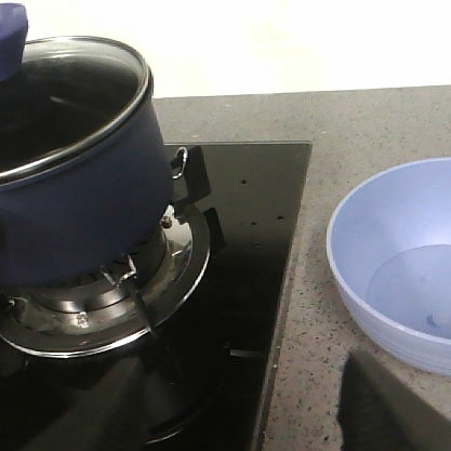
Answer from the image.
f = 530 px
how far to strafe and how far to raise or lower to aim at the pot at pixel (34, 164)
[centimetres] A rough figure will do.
11 cm left, 2 cm up.
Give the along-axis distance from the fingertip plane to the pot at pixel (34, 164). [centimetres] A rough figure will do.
Approximately 17 cm.
